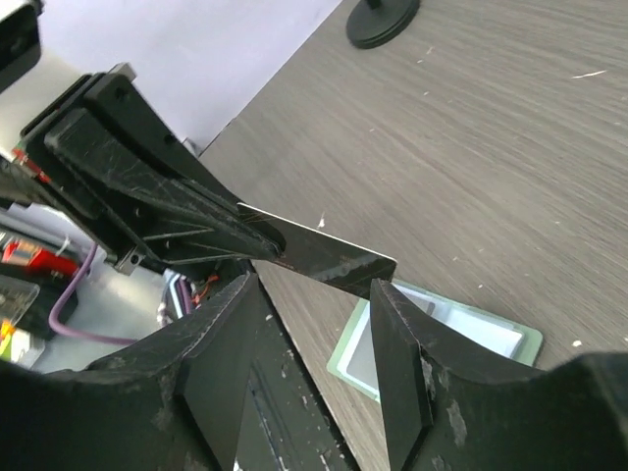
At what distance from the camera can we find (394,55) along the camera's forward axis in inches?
21.14

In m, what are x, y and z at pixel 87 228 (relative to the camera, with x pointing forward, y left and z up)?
(0.233, 0.124, 0.004)

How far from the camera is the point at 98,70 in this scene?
639mm

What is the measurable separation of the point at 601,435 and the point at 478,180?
38.7 cm

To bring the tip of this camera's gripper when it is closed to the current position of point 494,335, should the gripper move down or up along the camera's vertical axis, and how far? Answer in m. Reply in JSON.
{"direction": "down", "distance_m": 0.055}

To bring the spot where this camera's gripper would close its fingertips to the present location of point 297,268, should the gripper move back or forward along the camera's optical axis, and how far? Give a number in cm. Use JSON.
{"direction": "forward", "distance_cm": 8.7}

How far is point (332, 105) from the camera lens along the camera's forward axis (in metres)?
0.569

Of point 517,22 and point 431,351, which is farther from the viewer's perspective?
point 517,22

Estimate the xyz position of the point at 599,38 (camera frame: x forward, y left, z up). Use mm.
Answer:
(380, -259, 179)

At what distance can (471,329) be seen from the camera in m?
0.321

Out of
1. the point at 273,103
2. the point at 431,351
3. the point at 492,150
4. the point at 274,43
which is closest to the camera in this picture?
the point at 431,351

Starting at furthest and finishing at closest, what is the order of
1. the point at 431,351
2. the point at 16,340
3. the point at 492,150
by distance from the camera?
the point at 16,340 → the point at 492,150 → the point at 431,351

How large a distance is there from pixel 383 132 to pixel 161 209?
0.319m

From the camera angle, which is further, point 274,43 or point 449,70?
point 274,43

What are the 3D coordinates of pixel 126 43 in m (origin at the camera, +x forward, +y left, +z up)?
(0.634, 0.281, 0.287)

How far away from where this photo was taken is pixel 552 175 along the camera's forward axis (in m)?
0.352

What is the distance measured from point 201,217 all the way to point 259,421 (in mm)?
276

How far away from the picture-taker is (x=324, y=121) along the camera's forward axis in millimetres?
565

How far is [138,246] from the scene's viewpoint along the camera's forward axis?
251 millimetres

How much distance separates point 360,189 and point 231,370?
385 mm

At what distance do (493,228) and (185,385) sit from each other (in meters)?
0.342

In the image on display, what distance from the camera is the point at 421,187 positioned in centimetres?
42.6

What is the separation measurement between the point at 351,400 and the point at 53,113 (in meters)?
0.309

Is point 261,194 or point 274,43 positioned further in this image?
point 274,43

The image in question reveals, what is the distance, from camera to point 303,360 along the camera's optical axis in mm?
421

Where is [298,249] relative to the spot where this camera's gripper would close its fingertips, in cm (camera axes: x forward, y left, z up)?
(7.7, 0.7, 1.0)

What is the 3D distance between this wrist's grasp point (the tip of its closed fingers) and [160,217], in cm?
13.0
